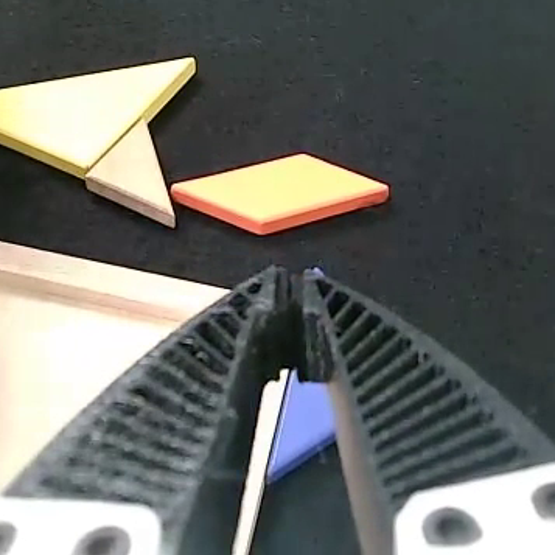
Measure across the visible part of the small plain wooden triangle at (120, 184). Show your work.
True size ≈ 2.2 cm
Edges: (96, 192), (160, 173)
Size in the image = √((160 − 96)² + (192 − 173)²) = 67 px
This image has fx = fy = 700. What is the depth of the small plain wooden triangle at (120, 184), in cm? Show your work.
Distance from the camera = focal length × true size / size in the image = 700 × 2.2 / 67 = 23.0 cm
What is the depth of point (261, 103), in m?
0.279
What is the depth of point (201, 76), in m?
0.286
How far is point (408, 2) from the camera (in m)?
0.331
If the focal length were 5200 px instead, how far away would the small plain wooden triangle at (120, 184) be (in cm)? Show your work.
Distance from the camera = focal length × true size / size in the image = 5200 × 2.2 / 67 = 170.7 cm
